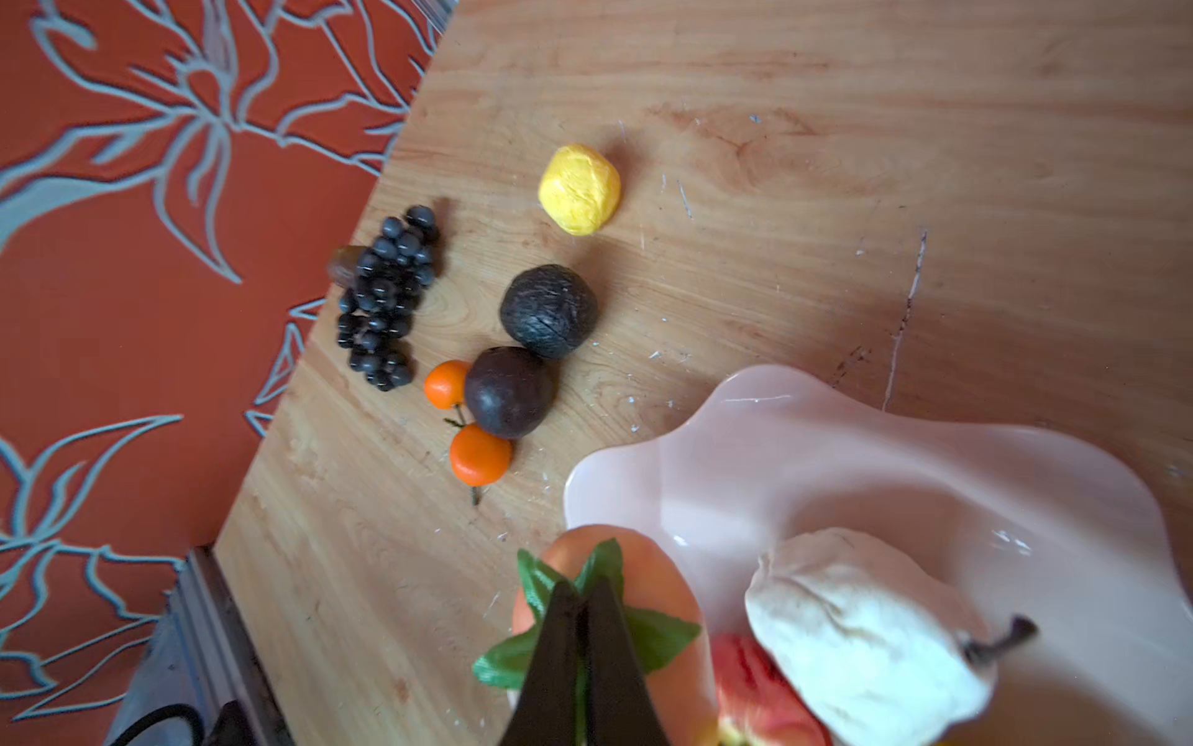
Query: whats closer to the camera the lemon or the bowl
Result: The bowl.
